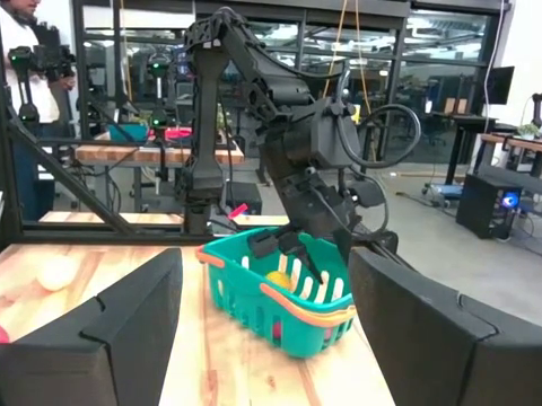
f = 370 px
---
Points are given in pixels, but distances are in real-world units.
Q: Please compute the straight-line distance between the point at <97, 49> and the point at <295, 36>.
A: 7.8 feet
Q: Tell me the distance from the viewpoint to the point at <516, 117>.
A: 12.4 feet
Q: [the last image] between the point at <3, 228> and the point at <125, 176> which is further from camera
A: the point at <125, 176>
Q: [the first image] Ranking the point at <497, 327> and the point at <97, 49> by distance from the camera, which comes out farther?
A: the point at <97, 49>
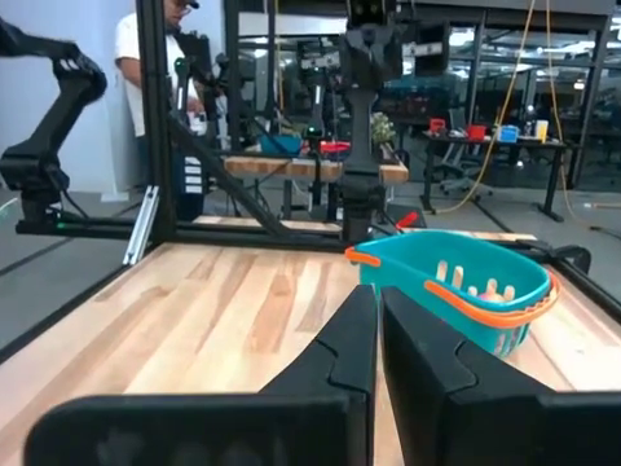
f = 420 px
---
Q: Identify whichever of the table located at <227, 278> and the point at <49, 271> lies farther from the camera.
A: the point at <49, 271>
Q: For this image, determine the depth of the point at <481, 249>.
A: 1.9 feet
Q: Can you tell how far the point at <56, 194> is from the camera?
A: 2.7 feet
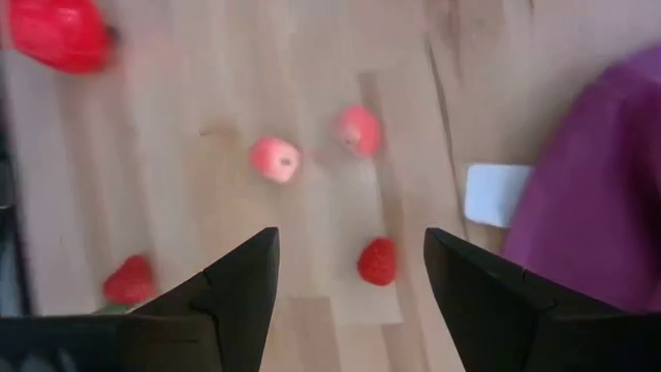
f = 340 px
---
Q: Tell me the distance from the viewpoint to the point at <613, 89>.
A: 0.5 feet
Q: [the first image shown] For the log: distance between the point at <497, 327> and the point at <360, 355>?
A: 1.5 feet
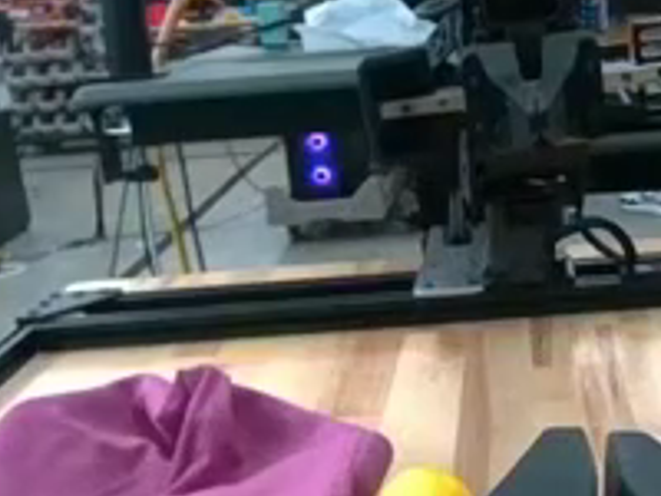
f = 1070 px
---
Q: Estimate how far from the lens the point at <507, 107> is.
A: 2.4 feet
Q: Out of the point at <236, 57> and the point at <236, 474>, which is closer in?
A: the point at <236, 474>
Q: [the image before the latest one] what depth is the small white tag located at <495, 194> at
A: 0.6 feet
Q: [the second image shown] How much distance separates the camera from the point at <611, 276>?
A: 9.4 feet
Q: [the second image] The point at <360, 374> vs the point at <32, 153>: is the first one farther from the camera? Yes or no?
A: no
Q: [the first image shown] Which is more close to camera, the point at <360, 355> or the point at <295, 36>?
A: the point at <360, 355>
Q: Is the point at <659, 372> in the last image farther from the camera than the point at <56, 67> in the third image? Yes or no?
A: yes
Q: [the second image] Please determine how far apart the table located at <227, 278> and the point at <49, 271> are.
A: 8.3 feet
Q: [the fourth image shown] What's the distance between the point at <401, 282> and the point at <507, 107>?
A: 0.6 feet
